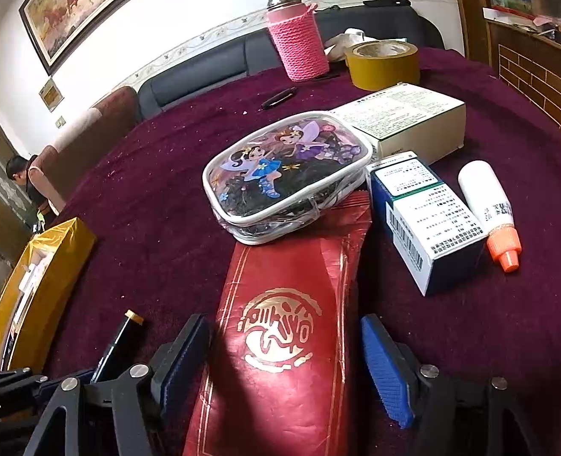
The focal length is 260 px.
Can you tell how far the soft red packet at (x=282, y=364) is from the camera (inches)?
The soft red packet at (x=282, y=364) sits about 3.8 inches away.
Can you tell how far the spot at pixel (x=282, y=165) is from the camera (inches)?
The spot at pixel (x=282, y=165) sits about 5.5 inches away.
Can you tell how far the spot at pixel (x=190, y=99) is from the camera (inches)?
The spot at pixel (x=190, y=99) sits about 23.8 inches away.
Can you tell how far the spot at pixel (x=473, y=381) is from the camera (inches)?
The spot at pixel (x=473, y=381) sits about 3.0 inches away.
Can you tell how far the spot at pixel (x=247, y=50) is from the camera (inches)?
The spot at pixel (x=247, y=50) sits about 46.3 inches away.
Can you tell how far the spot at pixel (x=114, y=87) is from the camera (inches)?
The spot at pixel (x=114, y=87) sits about 60.7 inches away.
